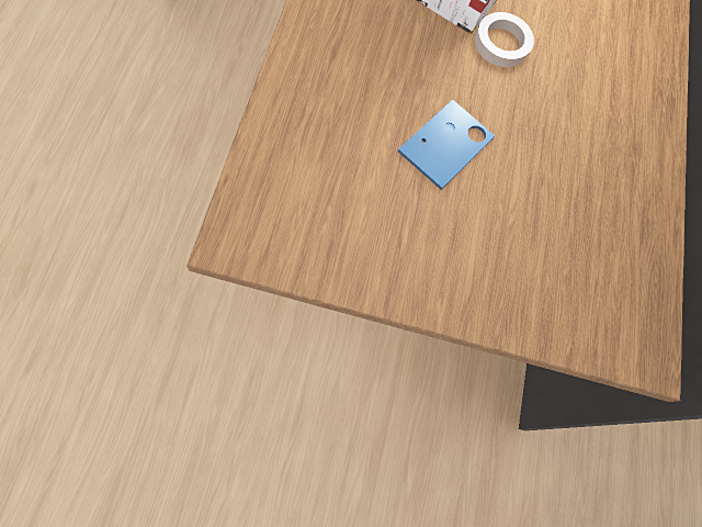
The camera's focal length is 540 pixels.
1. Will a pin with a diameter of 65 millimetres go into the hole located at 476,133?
No.
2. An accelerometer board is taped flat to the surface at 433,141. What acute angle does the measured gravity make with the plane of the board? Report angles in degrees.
90°.
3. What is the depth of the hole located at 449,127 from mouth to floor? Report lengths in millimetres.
3 millimetres.
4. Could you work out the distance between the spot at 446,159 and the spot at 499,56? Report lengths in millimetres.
249 millimetres.
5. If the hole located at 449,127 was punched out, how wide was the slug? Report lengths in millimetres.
19 millimetres.
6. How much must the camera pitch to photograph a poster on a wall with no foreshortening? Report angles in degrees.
70°.
